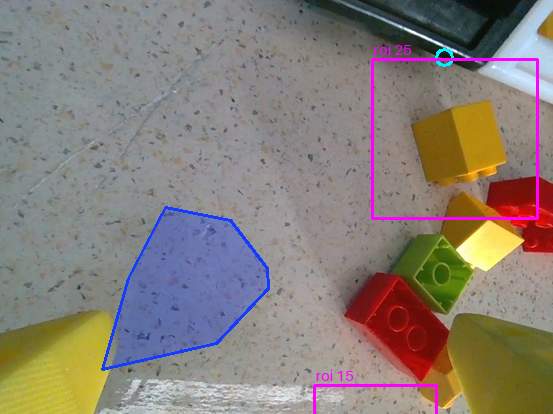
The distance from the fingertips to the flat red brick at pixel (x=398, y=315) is 10.3 cm.
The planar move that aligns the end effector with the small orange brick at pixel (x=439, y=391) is 8.5 cm right and 9.7 cm down.
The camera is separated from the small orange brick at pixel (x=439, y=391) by 17.9 cm.
